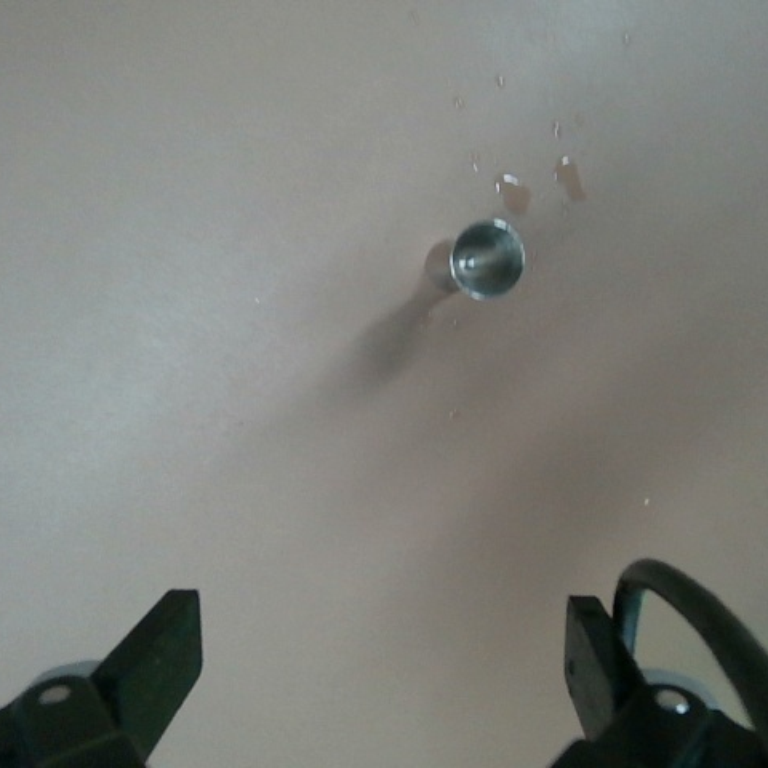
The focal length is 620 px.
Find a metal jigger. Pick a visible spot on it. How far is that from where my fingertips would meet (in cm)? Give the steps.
Where the fingertips would meet: at (383, 625), depth ≈ 16.4 cm
Metal jigger: at (484, 264), depth ≈ 40.0 cm
Ahead = object depth − fingertip depth = 40.0 − 16.4 = 23.6 cm
Right of the fingertips ≈ 5.0 cm
Down from the fingertips ≈ -14.4 cm
Distance = √(ahead² + right² + down²) = √(23.6² + 5.0² + (-14.4)²) = 28.1 cm
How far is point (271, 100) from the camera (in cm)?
46.2
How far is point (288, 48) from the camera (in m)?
0.46
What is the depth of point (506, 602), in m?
0.56
